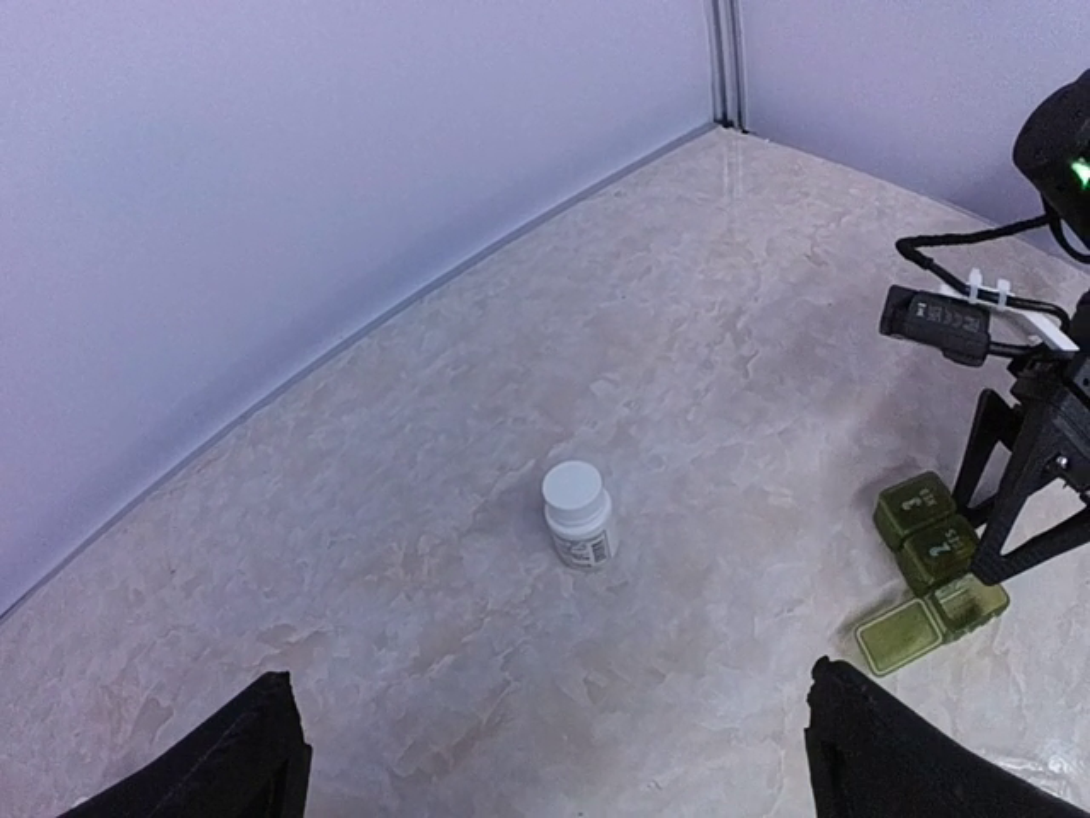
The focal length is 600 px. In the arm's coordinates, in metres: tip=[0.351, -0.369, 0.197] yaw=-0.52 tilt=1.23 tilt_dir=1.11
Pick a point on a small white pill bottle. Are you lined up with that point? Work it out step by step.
Small white pill bottle: at (576, 498)
Spot straight below the gripper: (628, 810)
Gap right in the image ≈ -0.009 m
Gap up in the image ≈ 0.134 m
Image right, in the arm's axes = (cos(yaw), sin(yaw)) = (cos(-0.52), sin(-0.52)) = (0.868, -0.497)
Image up, in the arm's axes = (-sin(yaw), cos(yaw)) = (0.497, 0.868)
Move = gap right × image right + gap up × image up = -0.009 × (0.868, -0.497) + 0.134 × (0.497, 0.868) = (0.059, 0.121) m
Goal = tip + move = (0.351, -0.369) + (0.059, 0.121) = (0.410, -0.248) m
Length of the move = √(0.059² + 0.121²) = 0.135 m
Lined up (within 0.02 m)? 0.135 ≥ 0.02, so no
